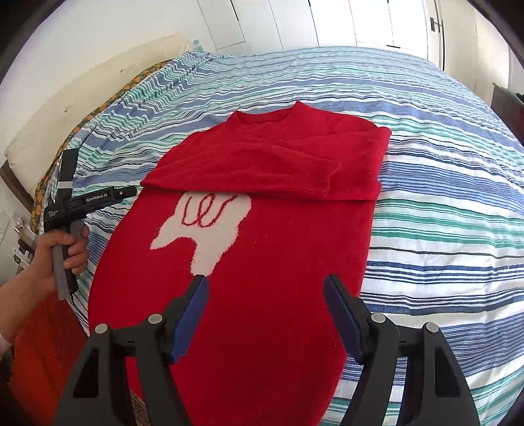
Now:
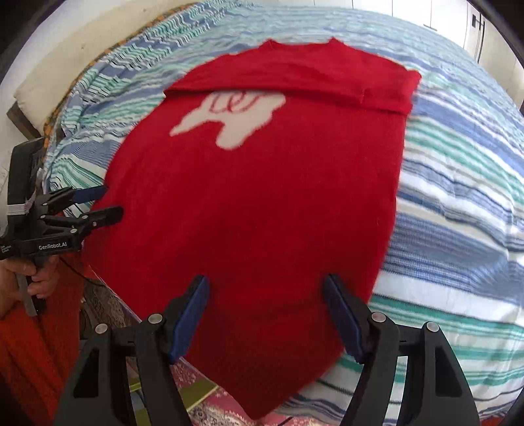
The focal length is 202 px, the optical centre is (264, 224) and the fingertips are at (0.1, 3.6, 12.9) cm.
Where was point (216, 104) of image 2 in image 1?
[188, 212]
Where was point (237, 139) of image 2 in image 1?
[208, 268]
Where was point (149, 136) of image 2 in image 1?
[131, 244]
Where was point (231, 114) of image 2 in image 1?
[201, 230]
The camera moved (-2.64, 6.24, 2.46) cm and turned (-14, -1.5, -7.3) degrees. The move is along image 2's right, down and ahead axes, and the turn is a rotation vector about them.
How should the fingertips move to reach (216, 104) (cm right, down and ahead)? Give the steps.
In image 1: (188, 212)
Lens distortion: too large to triangulate
Depth by eye ≈ 21.6 cm
Right of the camera ≈ -5.9 cm
Down from the camera ≈ -15.0 cm
Offset = (right, down, depth) - fingertips = (-5.9, -15.0, 21.6) - (0.1, 3.6, 12.9) = (-6.0, -18.6, 8.7) cm
Between the fingers? no
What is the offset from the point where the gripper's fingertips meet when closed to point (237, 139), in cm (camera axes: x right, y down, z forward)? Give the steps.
In image 1: (208, 268)
Lens distortion: too large to triangulate
Depth by eye ≈ 17.0 cm
Right of the camera ≈ -2.4 cm
Down from the camera ≈ -7.6 cm
Offset = (right, down, depth) - fingertips = (-2.4, -7.6, 17.0) - (0.1, 3.6, 12.9) = (-2.5, -11.2, 4.1) cm
Between the fingers? no
